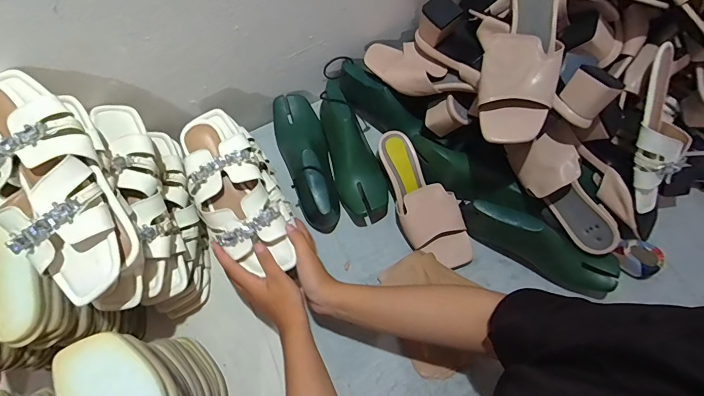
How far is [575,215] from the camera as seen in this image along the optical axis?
55.4 centimetres

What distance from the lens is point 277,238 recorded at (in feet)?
1.655

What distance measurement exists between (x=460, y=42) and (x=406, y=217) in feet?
0.911

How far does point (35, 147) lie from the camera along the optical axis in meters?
0.386

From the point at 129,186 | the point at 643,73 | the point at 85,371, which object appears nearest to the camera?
the point at 85,371

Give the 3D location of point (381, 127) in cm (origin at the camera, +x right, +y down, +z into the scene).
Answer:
(5.3, -12.6, 68.0)

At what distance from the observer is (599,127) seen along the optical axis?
52.7cm

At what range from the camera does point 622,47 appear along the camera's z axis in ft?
1.731

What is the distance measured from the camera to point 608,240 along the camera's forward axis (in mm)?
531

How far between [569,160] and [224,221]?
0.463 meters

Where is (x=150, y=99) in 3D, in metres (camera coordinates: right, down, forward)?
(-0.284, -0.139, 0.538)

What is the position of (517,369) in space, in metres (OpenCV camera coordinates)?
(0.150, 0.155, 0.347)

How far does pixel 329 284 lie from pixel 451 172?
0.858 feet

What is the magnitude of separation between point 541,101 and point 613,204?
225 mm

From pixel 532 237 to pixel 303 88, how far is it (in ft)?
1.464

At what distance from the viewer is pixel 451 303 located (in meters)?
0.444

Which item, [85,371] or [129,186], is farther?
[129,186]

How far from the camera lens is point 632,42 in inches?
20.63

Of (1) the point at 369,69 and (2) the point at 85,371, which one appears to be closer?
(2) the point at 85,371

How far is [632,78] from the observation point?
55.0cm

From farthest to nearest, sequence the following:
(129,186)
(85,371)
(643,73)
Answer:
(643,73) > (129,186) > (85,371)

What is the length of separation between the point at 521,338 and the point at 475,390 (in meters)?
0.232

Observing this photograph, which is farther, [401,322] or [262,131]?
[262,131]
